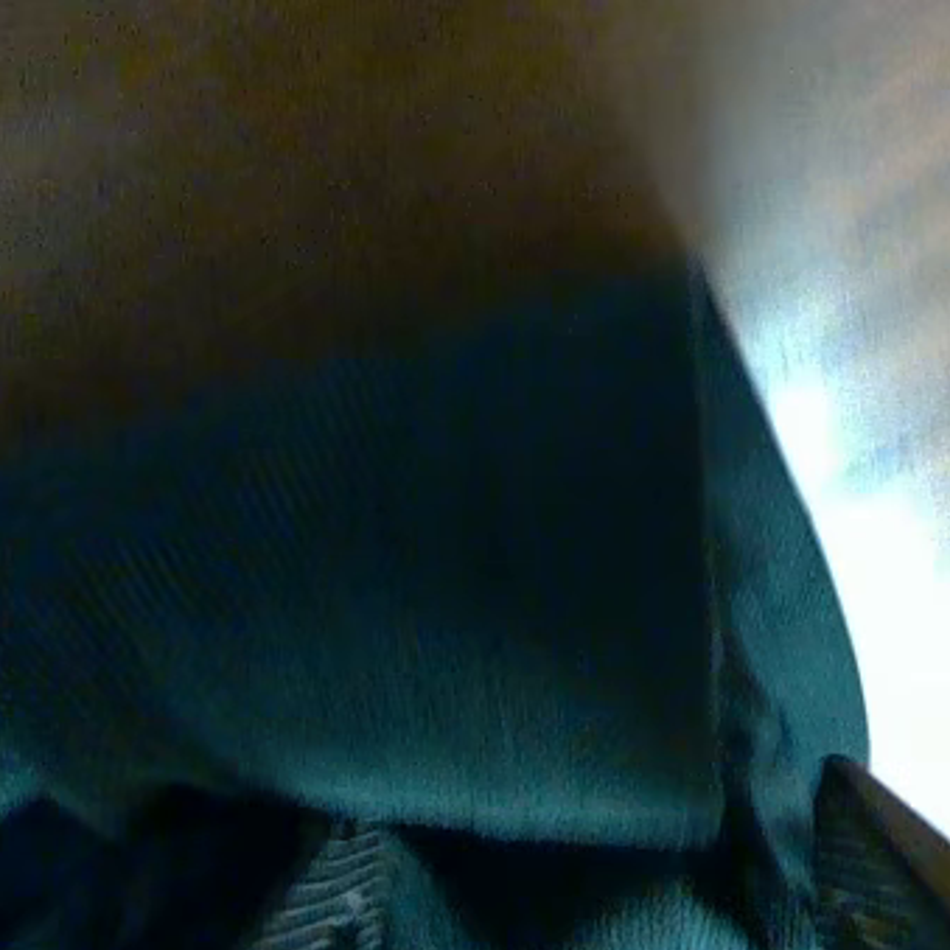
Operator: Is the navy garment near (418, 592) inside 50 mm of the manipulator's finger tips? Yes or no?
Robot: Yes.
